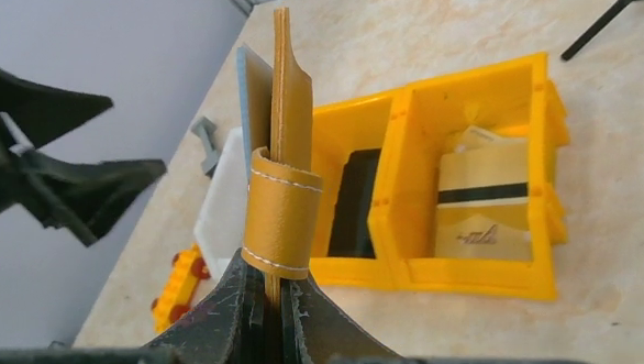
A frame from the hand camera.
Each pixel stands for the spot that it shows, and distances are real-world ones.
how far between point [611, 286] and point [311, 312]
32.6 cm
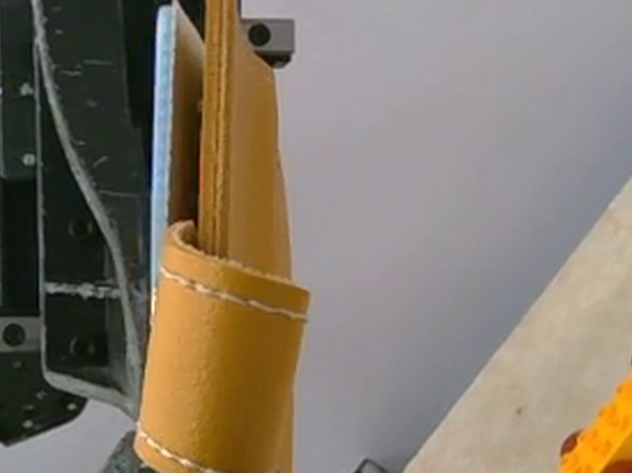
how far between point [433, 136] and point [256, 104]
65.8 cm
